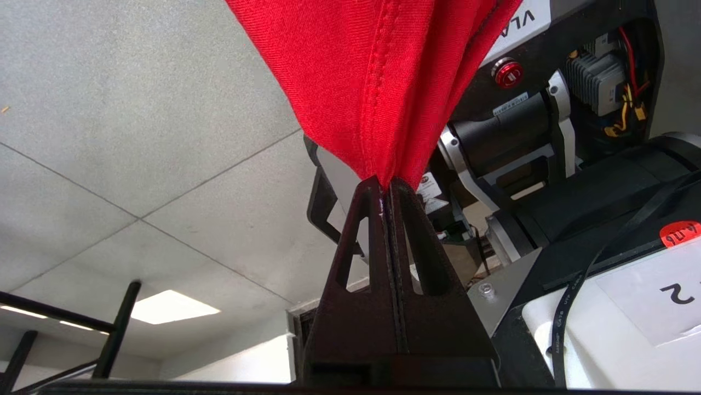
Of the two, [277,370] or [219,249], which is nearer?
[219,249]

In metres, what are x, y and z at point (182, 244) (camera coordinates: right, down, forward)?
(-0.371, 0.097, 0.797)

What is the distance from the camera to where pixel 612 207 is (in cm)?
25.0

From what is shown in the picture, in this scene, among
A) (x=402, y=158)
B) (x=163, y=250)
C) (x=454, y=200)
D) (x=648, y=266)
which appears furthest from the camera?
(x=163, y=250)

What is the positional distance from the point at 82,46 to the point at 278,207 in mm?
437

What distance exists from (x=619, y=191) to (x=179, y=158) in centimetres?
62.1

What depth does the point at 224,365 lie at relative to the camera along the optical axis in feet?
3.943

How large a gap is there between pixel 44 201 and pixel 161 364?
3.113 ft

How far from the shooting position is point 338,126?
5.26 inches

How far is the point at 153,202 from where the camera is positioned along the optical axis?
686mm

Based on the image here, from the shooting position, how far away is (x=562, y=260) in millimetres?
234

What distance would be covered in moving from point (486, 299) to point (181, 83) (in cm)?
51.2

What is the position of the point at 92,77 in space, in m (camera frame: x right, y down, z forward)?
(-0.357, -0.171, 0.499)

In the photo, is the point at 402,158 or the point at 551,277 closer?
the point at 402,158

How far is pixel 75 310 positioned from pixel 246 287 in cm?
41.0

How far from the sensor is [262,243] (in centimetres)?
87.5

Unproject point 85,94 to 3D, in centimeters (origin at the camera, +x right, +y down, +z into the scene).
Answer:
(-37.6, -15.2, 51.2)

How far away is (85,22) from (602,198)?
1.958ft

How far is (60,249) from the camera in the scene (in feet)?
2.322

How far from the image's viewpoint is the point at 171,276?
870 millimetres

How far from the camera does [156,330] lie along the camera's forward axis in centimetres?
106.2

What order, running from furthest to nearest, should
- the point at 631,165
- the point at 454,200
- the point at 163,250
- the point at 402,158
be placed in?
the point at 163,250, the point at 454,200, the point at 631,165, the point at 402,158
